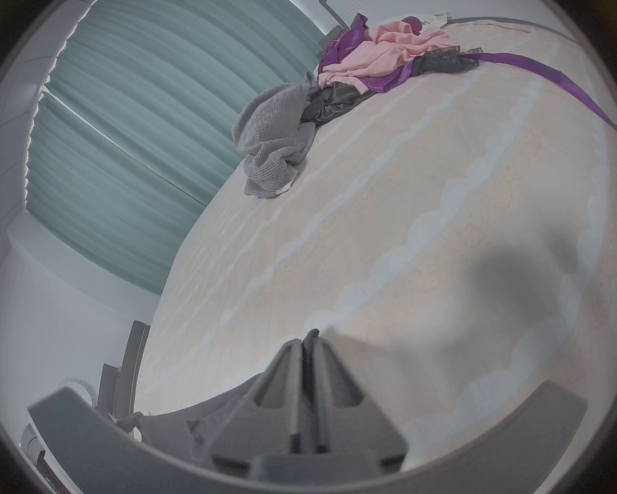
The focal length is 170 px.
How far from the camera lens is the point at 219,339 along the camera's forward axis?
0.164m

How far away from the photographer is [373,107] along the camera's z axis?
0.667ft

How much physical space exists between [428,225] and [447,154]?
0.061m

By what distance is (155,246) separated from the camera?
4.843ft

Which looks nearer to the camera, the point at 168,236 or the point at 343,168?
the point at 343,168

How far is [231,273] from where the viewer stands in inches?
8.71

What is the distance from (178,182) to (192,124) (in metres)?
0.498

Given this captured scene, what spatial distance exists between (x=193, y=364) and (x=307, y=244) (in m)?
0.226

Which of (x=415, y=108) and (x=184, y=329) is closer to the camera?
(x=415, y=108)

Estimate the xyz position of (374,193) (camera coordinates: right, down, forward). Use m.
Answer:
(0.050, -0.040, 0.123)

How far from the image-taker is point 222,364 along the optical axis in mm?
140

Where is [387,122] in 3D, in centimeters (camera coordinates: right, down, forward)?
(8.8, -13.9, 16.0)

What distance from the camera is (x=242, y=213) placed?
1.056 feet

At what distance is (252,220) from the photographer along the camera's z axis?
0.261 metres

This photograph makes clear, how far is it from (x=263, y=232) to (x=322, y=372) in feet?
0.590

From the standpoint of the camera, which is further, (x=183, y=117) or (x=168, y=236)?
(x=168, y=236)

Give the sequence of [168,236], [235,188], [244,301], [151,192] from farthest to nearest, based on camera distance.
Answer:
1. [168,236]
2. [151,192]
3. [235,188]
4. [244,301]

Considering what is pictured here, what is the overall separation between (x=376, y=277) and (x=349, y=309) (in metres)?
0.023

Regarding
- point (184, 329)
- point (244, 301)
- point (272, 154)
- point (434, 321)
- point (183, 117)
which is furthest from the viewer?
point (183, 117)

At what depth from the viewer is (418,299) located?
72 millimetres

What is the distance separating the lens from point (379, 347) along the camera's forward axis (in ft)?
0.237

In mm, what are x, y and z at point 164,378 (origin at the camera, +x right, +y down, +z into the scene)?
(-298, 272, 236)

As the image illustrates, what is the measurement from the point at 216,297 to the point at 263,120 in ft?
0.897
